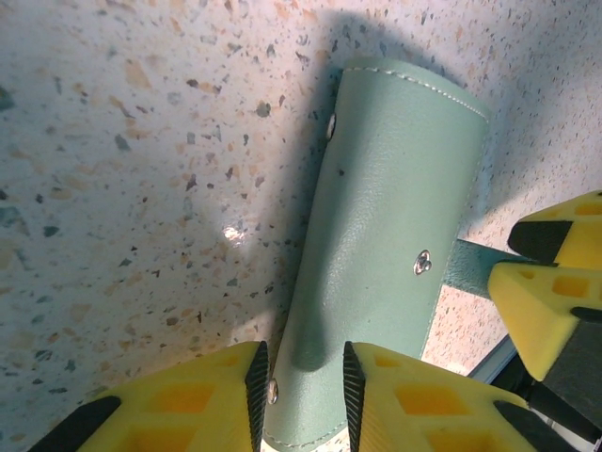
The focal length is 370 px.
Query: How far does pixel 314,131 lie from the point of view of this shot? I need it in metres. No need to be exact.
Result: The depth is 0.09 m.
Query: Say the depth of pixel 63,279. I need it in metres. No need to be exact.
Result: 0.07 m, roughly.
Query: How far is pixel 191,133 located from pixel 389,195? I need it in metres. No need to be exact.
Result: Roughly 0.05 m in a straight line.
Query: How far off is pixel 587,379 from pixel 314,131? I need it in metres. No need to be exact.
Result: Just about 0.12 m.
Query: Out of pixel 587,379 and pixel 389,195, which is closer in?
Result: Pixel 389,195 sits closer.
